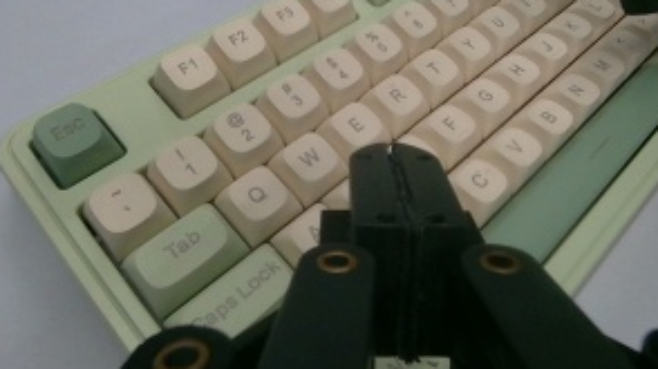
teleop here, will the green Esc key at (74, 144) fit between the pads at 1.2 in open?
Yes.
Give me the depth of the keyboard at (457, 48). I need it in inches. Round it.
7 in.
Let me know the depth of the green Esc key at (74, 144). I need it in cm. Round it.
13 cm.
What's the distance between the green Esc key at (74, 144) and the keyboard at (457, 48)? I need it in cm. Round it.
13 cm.
